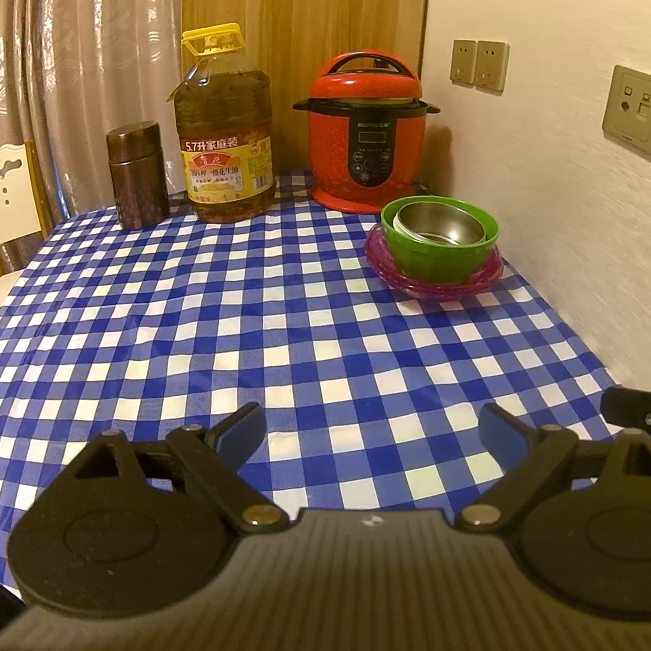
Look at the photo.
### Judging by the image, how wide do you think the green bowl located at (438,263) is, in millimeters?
125 mm.

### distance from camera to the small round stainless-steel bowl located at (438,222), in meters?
0.501 m.

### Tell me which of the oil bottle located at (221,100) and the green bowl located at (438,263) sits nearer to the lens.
The green bowl.

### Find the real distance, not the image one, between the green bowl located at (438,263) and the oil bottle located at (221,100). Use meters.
0.429 m.

